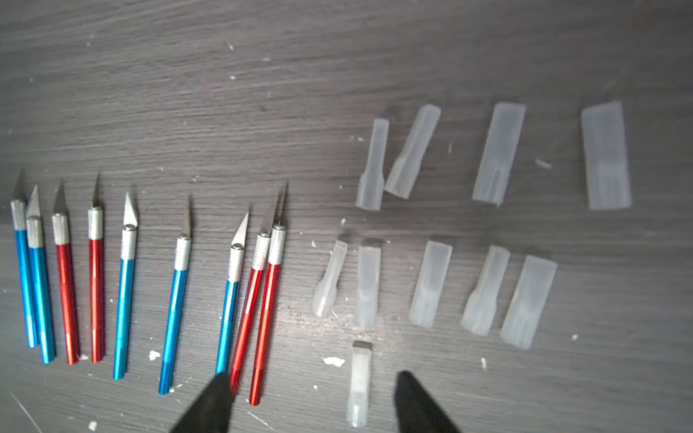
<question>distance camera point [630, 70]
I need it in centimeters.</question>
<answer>In this image, the depth of point [630, 70] is roughly 12.8cm.</answer>
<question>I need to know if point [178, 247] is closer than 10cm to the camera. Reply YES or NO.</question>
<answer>NO</answer>
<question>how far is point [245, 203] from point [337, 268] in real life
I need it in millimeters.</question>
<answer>The actual distance between point [337, 268] and point [245, 203] is close to 67mm.</answer>
